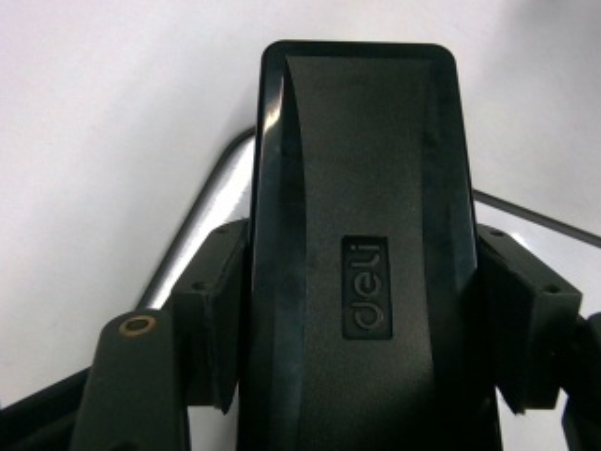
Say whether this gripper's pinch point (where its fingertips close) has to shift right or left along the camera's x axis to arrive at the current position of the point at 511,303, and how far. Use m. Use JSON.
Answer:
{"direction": "right", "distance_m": 0.021}

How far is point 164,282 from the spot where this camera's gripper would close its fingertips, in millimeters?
57

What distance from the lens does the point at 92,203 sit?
5.24 inches

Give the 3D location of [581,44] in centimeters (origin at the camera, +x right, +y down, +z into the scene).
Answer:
(10.4, -6.7, 14.5)

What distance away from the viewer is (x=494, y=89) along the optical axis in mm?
140

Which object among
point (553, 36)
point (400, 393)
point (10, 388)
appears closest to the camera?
point (400, 393)

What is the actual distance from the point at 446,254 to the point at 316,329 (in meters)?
0.029

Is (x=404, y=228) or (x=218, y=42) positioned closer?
(x=404, y=228)

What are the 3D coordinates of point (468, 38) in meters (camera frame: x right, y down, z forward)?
(0.062, -0.069, 0.148)

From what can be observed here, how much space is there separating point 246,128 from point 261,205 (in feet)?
0.209

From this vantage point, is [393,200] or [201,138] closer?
[393,200]

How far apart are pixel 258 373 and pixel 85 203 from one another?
92 mm

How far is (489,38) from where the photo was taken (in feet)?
0.483

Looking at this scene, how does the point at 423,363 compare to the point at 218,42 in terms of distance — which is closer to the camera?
the point at 423,363

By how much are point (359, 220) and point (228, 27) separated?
110 millimetres

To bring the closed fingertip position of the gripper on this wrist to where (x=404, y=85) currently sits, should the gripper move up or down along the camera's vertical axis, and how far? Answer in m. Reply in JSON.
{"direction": "up", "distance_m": 0.039}

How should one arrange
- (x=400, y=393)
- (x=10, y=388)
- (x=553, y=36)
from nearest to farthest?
(x=400, y=393)
(x=10, y=388)
(x=553, y=36)

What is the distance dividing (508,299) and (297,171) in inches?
1.83

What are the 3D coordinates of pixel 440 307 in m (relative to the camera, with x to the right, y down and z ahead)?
(0.026, 0.015, 0.076)

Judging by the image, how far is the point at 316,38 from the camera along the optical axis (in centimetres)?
15.0

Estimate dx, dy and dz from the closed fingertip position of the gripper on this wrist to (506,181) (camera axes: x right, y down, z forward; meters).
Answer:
(0.052, -0.022, 0.016)

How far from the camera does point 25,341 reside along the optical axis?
120mm

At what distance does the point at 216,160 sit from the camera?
0.136 meters

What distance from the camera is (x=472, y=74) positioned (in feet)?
0.468

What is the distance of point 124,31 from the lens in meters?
0.155

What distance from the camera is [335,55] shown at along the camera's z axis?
92 millimetres

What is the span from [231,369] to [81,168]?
0.098 meters
